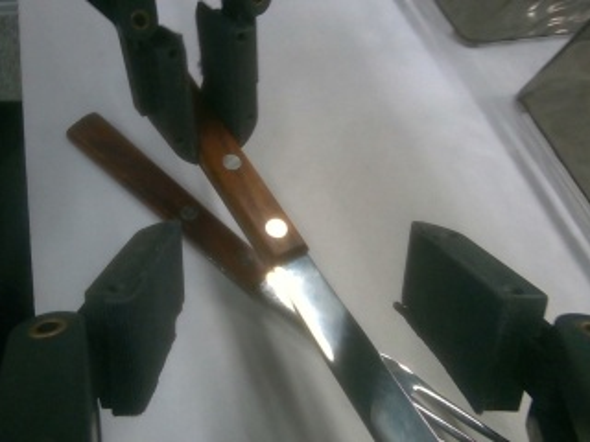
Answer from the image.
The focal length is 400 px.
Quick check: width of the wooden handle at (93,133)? My estimate is 0.5 in.
